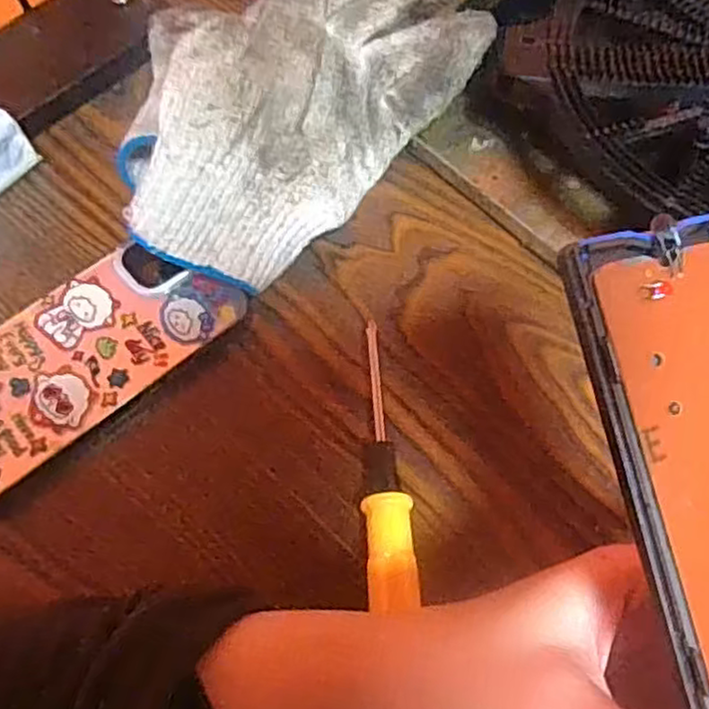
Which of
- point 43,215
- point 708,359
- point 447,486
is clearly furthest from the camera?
point 43,215

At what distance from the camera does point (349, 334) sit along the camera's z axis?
317 millimetres

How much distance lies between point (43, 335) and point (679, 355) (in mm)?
270

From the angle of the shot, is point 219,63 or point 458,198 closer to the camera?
point 219,63

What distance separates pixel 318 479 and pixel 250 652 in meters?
0.096

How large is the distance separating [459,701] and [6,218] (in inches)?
12.57

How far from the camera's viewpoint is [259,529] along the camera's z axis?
28.3cm

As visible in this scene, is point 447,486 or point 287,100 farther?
point 287,100

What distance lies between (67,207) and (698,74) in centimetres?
30.6

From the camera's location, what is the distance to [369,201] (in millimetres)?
351

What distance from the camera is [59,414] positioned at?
0.987ft

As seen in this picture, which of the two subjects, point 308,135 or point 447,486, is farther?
point 308,135

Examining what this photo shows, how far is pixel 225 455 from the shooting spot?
0.970 ft

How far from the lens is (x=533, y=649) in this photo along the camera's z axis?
6.51 inches

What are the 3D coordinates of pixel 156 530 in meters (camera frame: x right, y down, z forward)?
(-0.078, 0.071, 0.282)

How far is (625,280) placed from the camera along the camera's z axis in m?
0.143

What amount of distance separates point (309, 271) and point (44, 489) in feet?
0.484

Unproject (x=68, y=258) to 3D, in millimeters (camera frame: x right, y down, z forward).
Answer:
(-138, -46, 353)

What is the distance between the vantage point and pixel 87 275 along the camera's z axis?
0.332 m

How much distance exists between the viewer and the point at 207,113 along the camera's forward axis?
0.970 ft

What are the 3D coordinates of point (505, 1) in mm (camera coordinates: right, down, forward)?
(85, -195, 386)

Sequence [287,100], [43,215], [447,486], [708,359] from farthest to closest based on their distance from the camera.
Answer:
[43,215]
[287,100]
[447,486]
[708,359]

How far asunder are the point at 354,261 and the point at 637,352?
209 mm
